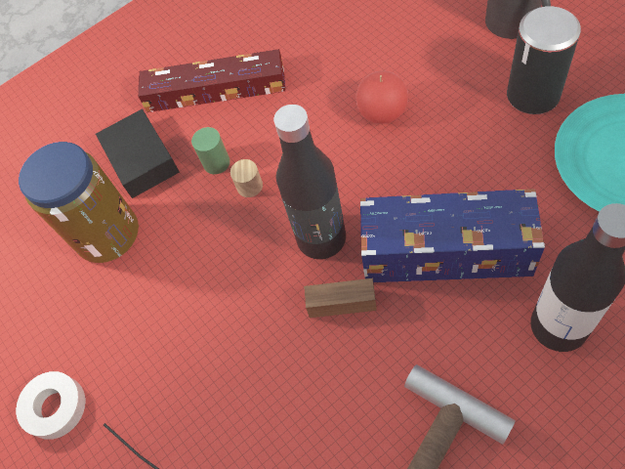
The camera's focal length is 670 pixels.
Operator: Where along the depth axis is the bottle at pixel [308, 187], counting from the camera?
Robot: Looks like 655 mm.
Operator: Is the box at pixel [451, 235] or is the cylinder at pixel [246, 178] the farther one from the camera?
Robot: The cylinder is farther.
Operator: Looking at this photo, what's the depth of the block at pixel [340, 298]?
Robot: The block at pixel [340, 298] sits about 725 mm away.
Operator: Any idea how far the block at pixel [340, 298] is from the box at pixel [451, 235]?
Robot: About 136 mm apart.
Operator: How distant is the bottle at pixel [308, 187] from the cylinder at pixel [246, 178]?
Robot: 174 mm
